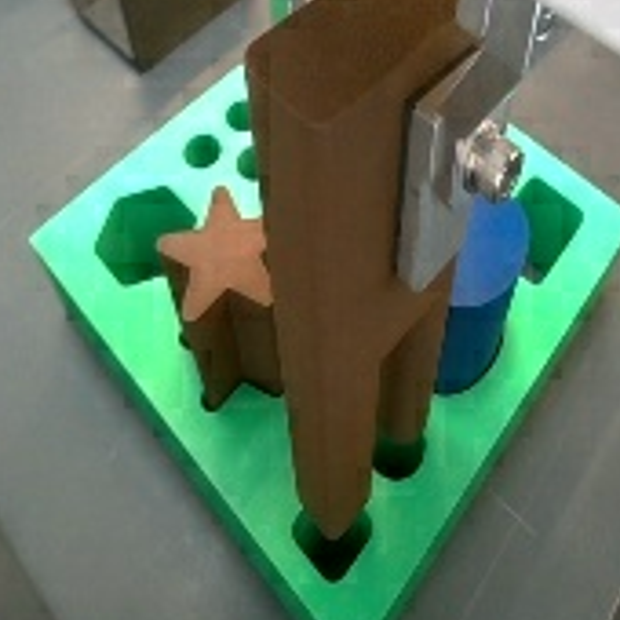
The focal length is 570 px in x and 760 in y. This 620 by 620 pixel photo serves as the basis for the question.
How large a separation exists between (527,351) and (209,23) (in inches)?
13.14

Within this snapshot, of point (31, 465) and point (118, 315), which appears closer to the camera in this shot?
point (118, 315)

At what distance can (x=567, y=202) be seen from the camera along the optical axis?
306 millimetres

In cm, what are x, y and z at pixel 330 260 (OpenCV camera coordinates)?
(0.5, -0.9, 14.1)

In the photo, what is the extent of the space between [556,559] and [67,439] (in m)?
0.255

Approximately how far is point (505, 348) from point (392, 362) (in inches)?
3.32

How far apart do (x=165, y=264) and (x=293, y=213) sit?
115mm

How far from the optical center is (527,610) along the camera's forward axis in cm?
25.8

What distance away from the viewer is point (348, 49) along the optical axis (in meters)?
0.120

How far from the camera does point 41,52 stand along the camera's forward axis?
46.0cm

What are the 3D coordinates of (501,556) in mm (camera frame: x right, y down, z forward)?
(93, 90, 270)

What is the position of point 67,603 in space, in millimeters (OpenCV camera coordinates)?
(-114, 104, 273)

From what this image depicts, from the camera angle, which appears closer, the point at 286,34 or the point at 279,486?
the point at 286,34

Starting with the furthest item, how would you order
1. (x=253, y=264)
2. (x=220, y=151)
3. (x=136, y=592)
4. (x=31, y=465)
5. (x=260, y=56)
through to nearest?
(x=220, y=151) → (x=31, y=465) → (x=136, y=592) → (x=253, y=264) → (x=260, y=56)

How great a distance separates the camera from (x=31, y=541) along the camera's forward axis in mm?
287

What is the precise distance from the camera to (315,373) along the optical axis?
0.166m

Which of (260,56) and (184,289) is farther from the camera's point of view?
(184,289)

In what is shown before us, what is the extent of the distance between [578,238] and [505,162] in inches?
7.84

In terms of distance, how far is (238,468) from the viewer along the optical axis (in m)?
0.245

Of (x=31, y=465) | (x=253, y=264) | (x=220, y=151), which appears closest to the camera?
(x=253, y=264)

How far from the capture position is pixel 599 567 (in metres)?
0.265

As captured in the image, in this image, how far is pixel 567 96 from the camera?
415 mm

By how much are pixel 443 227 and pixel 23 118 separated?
0.377m
